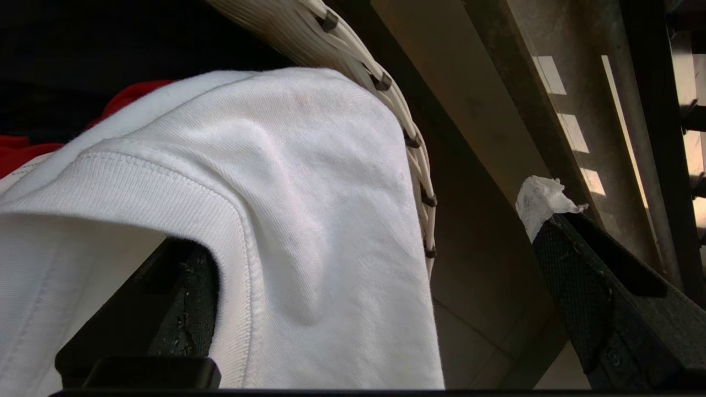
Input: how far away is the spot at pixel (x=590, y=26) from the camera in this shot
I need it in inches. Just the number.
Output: 13.2
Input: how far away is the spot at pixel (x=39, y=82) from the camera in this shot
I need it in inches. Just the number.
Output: 5.6
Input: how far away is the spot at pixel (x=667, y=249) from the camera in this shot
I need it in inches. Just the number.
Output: 23.6
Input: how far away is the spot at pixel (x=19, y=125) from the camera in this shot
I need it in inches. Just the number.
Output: 5.5
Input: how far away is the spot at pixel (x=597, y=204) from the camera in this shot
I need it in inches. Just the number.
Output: 18.5
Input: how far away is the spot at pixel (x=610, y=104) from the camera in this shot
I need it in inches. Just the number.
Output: 15.5
